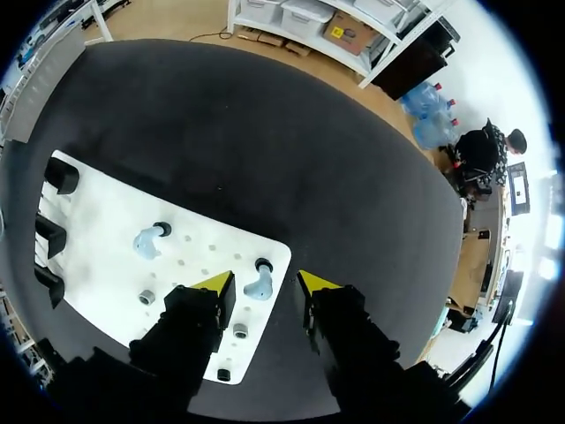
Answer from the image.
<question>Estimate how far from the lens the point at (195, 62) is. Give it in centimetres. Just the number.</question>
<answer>14.8</answer>
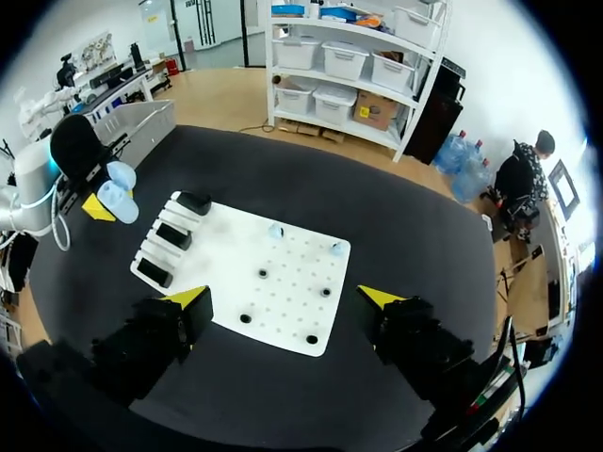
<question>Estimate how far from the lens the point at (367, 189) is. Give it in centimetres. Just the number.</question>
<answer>32.9</answer>
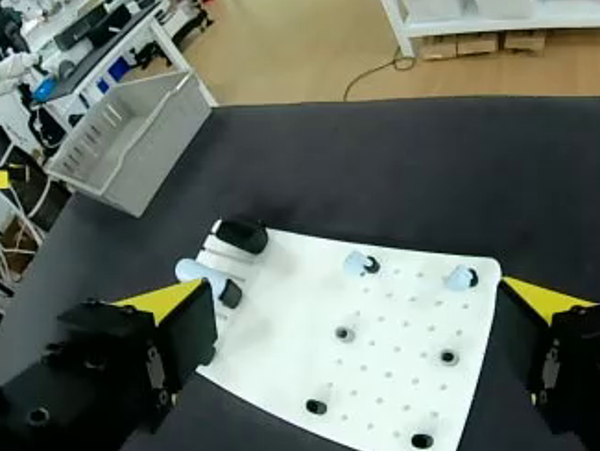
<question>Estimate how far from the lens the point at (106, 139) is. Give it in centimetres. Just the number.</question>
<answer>76.8</answer>
